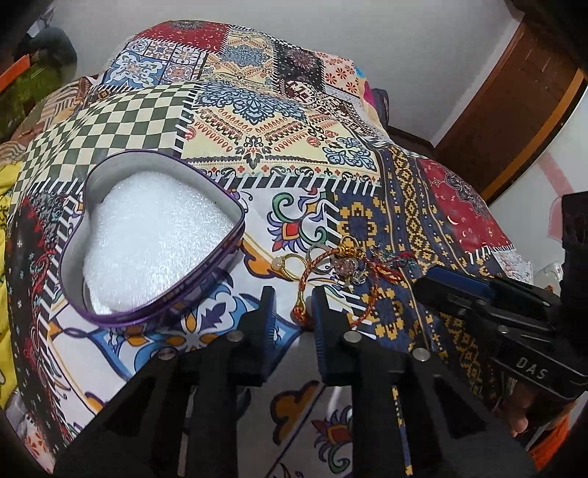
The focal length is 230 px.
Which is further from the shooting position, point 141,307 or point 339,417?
point 339,417

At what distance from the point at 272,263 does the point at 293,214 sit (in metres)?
0.040

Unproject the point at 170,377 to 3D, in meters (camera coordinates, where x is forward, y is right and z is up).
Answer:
(0.053, -0.039, -0.044)

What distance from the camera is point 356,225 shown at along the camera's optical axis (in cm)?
17.7

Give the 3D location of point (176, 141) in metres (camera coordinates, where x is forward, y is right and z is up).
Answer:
(0.147, -0.093, 0.075)

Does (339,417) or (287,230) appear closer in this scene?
(339,417)

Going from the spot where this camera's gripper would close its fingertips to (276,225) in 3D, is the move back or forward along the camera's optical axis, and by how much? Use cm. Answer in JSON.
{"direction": "forward", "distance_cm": 2.6}

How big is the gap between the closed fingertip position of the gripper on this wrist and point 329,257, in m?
0.045

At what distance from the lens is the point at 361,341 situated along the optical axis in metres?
0.075

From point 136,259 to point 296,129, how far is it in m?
0.163

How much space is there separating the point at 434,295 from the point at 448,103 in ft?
7.139

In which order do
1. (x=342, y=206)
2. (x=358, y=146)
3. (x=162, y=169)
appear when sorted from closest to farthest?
(x=162, y=169) < (x=342, y=206) < (x=358, y=146)

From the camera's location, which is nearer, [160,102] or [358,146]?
[160,102]

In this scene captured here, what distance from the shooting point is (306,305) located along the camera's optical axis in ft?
0.423

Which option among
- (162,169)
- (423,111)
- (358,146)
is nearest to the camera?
(162,169)

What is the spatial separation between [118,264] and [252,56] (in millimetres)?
570

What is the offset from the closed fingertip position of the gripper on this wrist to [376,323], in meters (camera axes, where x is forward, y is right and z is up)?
(0.007, 0.055, -0.023)

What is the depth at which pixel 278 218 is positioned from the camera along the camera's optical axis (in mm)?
159

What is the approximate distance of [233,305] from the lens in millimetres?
113

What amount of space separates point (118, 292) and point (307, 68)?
63.5 centimetres

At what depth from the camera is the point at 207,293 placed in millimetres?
112

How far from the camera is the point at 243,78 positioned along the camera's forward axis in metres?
0.396

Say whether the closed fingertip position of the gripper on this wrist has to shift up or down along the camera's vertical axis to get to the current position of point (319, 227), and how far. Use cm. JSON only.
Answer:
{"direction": "up", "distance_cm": 4.2}

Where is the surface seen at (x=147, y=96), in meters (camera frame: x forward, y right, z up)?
(0.147, -0.139, 0.132)

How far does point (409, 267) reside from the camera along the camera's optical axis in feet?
0.611

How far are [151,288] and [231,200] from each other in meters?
0.058

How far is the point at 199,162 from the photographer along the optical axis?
0.488ft
